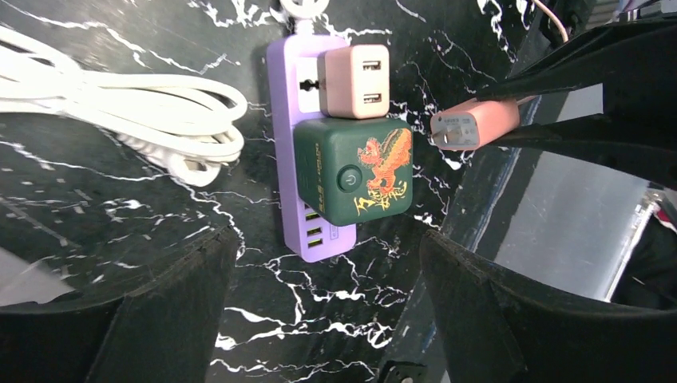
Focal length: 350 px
Which of the green adapter and the purple power strip is closer to the fingertips of the robot arm? Use a full sentence. -> For the green adapter versus the purple power strip, the item nearer the tool tip is the green adapter.
Estimate the left/right move needed to align the gripper with the plug at <354, 67>. Use a full sentence. -> The left-right offset of the plug at <354, 67> with respect to the end effector is 1.4cm right.
Please estimate how far the plug at <354, 67> lies ahead of the gripper tips along its pointing axis. Use a full sentence. -> Measured along the approach axis, the fingertips are short of the plug at <354, 67> by 9.3cm.
